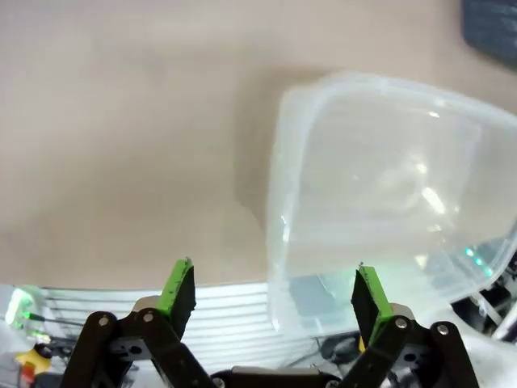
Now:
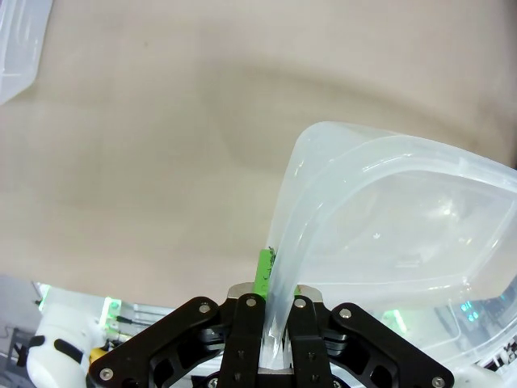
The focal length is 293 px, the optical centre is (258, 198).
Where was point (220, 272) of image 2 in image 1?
[35, 232]
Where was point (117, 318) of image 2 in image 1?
[30, 315]
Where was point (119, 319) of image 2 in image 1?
[33, 317]
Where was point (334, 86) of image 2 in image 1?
out of view
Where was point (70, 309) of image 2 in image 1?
out of view
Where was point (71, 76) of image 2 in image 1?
out of view
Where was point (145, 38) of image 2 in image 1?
out of view
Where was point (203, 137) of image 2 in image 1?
out of view
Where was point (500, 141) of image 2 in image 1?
out of view
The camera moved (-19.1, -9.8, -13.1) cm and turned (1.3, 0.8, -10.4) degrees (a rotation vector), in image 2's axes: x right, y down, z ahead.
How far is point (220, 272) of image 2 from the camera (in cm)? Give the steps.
Same point in image 1: (35, 232)
Lens distortion: too large to triangulate
Depth by eye ~ 36.9 cm
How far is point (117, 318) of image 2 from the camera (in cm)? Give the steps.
Same point in image 1: (30, 315)
Lens distortion: too large to triangulate
Depth by eye ~ 53.5 cm
